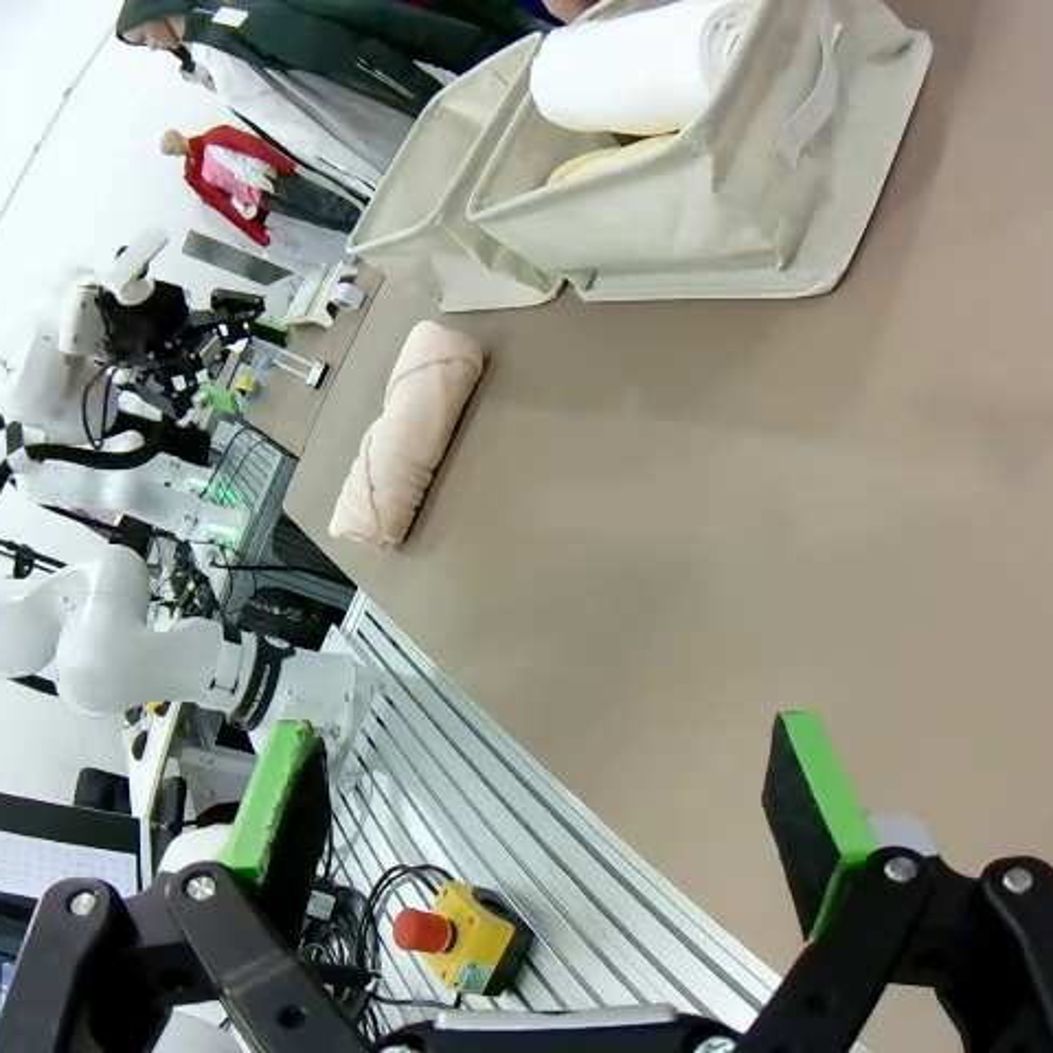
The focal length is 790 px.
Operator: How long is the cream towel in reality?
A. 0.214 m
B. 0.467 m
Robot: A.
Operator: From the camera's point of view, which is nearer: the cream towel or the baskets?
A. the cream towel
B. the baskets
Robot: B.
